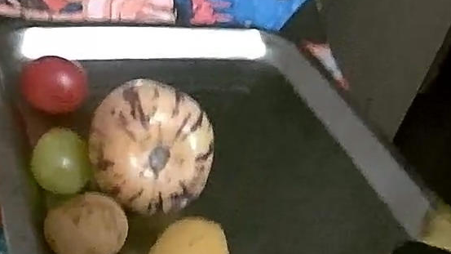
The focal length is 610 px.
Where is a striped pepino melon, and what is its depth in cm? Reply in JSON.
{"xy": [150, 145], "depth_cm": 22.6}
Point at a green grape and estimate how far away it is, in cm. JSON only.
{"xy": [61, 159], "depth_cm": 23.6}
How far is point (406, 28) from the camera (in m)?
1.25
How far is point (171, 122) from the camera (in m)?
0.23
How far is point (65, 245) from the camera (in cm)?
20.7
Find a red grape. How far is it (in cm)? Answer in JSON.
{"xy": [51, 84], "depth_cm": 27.5}
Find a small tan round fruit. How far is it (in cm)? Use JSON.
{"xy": [86, 227], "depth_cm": 20.8}
